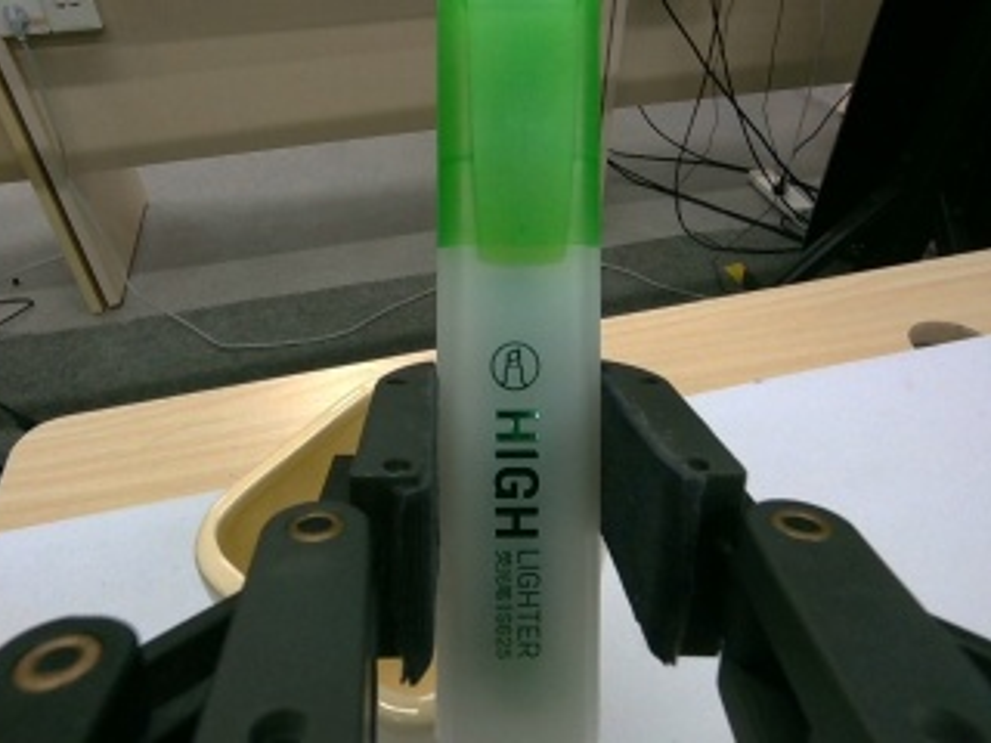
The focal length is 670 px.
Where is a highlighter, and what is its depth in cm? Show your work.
Pixel: (518, 44)
Opposite edges: (438, 371), (599, 371)
Size in pixels = 599 - 438 = 161 px
True size: about 2.2 cm
Depth = focal length * true size / size in pixels = 670 * 2.2 / 161 = 9.2 cm
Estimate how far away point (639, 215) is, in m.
1.86
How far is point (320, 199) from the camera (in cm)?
197.9
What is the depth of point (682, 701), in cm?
23.7
